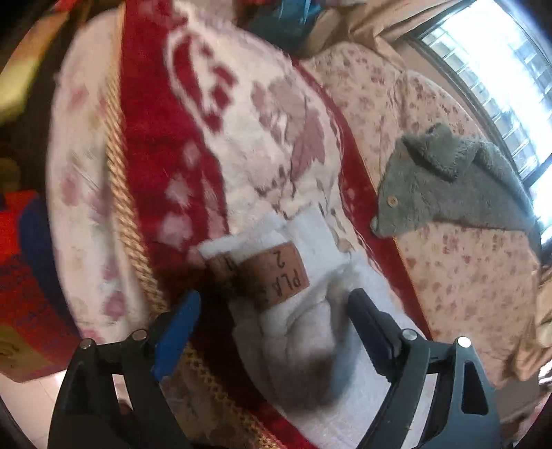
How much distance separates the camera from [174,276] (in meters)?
0.135

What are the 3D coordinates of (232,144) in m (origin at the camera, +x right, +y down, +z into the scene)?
(-0.035, -0.074, 0.167)

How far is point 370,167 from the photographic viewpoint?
1.524 ft

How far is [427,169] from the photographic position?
0.422m

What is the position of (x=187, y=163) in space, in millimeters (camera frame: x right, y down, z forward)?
(-62, -49, 138)

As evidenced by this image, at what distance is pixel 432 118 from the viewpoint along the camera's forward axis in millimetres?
412

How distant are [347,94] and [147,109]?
0.562 metres

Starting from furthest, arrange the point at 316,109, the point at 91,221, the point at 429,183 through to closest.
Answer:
1. the point at 429,183
2. the point at 316,109
3. the point at 91,221

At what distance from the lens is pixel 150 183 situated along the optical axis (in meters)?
0.120

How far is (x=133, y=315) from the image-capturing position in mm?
113

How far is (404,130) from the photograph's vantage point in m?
0.459

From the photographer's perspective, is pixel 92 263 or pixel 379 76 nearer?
pixel 92 263

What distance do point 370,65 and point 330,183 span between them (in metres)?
0.471

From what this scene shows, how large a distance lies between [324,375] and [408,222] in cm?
45.7

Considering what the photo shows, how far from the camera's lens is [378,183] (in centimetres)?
46.1

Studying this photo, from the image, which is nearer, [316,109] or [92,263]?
[92,263]

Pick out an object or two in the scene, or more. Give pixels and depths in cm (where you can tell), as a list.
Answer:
- floral sheet (465, 276)
- bright window (500, 69)
- grey fleece garment (448, 182): 39.8 cm
- brown label (276, 272)

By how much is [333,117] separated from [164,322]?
0.436 m
